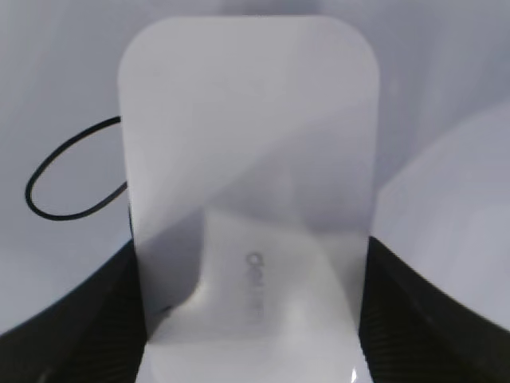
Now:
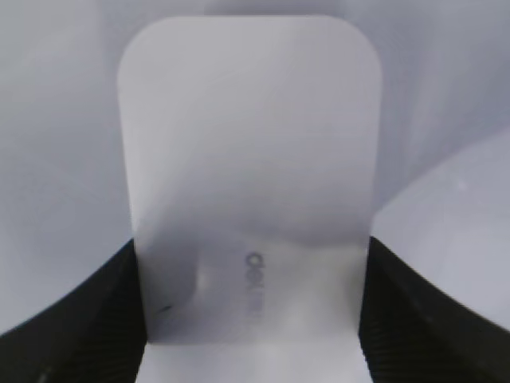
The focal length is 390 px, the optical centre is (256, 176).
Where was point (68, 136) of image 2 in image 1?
out of view
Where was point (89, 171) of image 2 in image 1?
out of view
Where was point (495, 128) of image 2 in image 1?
[405, 102]
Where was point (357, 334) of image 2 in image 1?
moved
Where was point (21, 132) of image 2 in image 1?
out of view
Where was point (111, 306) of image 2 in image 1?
on the gripper
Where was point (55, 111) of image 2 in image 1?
out of view
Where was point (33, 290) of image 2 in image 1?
out of view
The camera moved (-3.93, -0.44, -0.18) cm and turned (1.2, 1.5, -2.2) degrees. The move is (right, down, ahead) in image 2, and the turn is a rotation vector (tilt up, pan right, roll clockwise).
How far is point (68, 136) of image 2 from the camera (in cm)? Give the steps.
In image 1: out of view, so can't triangulate
Depth by eye ~ 14.6 cm
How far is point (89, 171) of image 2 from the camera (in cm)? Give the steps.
In image 1: out of view, so can't triangulate
Depth by eye ~ 15.1 cm
